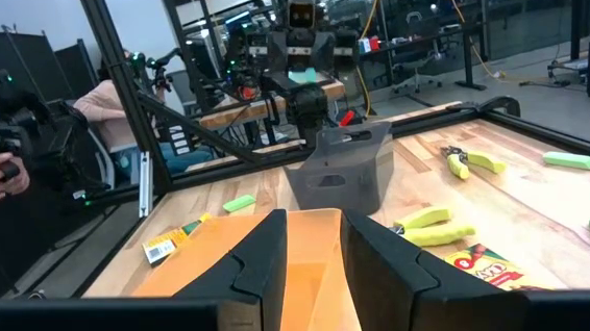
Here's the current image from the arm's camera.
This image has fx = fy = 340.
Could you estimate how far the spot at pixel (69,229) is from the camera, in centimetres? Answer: Roughly 291.8 centimetres.
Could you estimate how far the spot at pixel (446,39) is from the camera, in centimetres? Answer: Roughly 451.6 centimetres.
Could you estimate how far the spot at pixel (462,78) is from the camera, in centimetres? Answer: Roughly 474.6 centimetres.
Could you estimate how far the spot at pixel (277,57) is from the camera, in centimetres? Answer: Roughly 54.9 centimetres.
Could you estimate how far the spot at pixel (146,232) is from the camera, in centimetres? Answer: Roughly 60.7 centimetres.
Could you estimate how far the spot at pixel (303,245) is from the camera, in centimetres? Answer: Roughly 40.3 centimetres.
